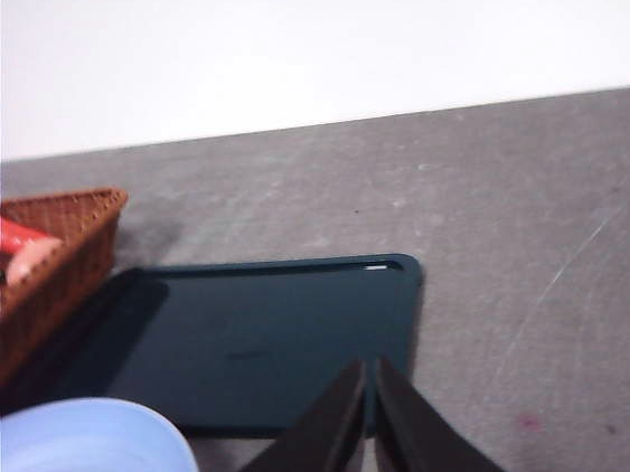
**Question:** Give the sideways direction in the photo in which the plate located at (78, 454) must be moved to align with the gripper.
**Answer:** right

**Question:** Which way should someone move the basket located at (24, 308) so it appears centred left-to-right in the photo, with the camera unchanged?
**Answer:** right

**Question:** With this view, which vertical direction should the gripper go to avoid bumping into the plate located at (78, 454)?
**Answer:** up

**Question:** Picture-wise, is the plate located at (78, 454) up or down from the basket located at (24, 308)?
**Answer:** down

